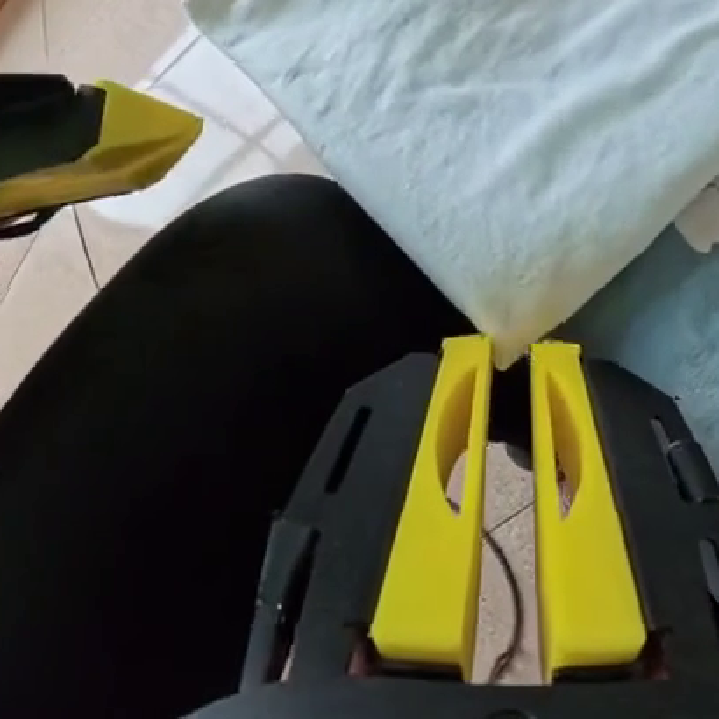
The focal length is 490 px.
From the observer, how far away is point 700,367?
206mm

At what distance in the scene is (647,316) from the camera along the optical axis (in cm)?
22.0

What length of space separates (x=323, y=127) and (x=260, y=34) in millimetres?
109

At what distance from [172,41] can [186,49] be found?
0.121 meters

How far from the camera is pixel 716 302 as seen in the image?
0.203m

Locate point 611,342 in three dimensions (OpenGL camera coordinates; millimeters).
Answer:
(129, 9, -230)

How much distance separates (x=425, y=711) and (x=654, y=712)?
26 mm

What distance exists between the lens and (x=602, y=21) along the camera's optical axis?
209mm

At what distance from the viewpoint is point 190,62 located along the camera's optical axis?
1.492m

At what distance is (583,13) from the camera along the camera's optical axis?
0.215m

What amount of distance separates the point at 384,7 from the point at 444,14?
0.129 ft

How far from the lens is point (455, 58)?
0.238 m

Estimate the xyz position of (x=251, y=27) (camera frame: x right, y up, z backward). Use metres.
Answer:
(-0.090, 0.227, -0.307)

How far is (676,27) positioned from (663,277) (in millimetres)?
147

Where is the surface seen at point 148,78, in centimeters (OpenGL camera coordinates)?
(-81.9, 97.2, -158.2)

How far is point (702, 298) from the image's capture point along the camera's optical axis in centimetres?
20.7

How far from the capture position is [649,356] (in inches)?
8.63
